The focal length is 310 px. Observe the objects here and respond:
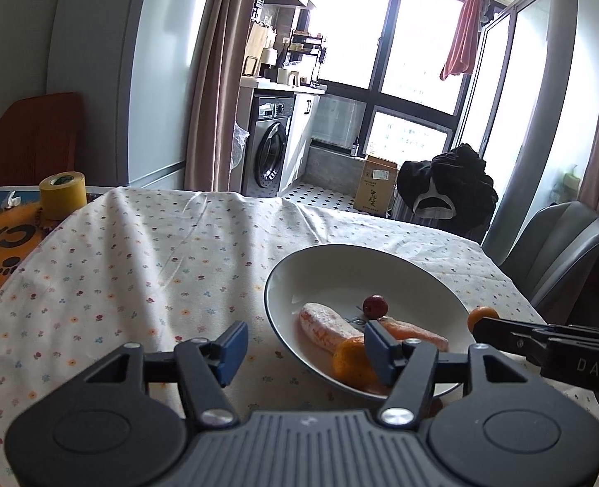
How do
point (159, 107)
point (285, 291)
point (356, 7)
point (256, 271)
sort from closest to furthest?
1. point (285, 291)
2. point (256, 271)
3. point (159, 107)
4. point (356, 7)

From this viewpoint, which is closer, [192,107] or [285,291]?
[285,291]

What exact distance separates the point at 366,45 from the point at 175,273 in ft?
9.264

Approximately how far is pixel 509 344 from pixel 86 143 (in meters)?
1.133

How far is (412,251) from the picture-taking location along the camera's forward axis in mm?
459

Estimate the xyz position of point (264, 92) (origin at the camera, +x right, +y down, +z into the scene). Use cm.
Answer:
(-19.7, -82.7, 153.8)

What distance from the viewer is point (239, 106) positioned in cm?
146.5

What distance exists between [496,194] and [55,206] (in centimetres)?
146.2

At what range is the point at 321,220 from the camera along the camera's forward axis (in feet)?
1.598

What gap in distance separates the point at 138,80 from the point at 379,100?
2.273 m

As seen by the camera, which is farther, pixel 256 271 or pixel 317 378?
pixel 256 271

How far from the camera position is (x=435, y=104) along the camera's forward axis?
235.0 centimetres

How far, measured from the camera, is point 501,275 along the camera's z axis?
0.451m

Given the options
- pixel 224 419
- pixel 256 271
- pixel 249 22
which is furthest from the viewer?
pixel 249 22

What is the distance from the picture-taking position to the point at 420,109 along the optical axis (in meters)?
2.402

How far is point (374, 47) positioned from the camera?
2.309 m

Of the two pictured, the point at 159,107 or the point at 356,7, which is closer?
the point at 159,107

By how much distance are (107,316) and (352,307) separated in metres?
0.240

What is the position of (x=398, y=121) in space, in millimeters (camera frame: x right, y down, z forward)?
(896, -1123, 2564)

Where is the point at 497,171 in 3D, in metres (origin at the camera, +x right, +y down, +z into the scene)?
(1.113, -0.416, 1.447)

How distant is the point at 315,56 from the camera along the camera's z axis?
238.1cm

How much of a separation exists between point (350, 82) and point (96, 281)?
2822mm

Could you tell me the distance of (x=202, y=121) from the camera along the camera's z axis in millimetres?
1088
